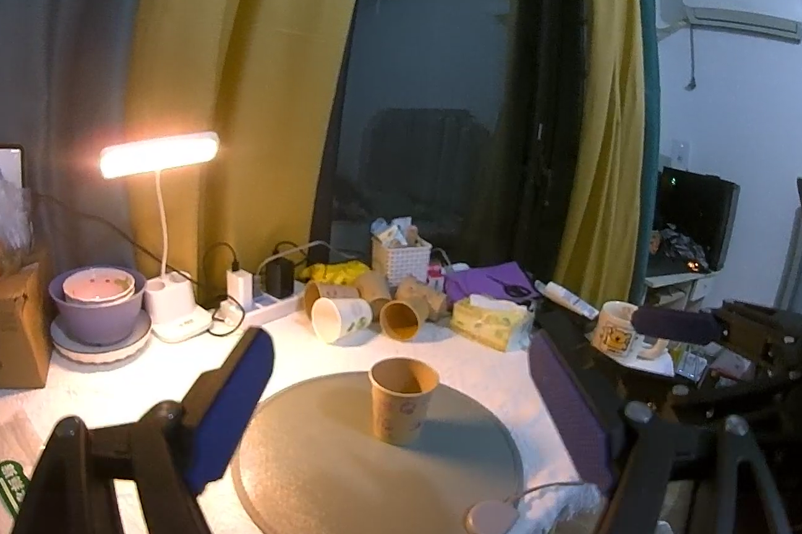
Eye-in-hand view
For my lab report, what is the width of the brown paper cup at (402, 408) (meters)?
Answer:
0.059 m
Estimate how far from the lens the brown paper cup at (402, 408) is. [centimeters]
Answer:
35.2 cm
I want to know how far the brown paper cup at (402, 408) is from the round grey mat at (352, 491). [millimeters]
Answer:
100 mm
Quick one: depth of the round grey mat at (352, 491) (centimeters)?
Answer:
30.4 cm
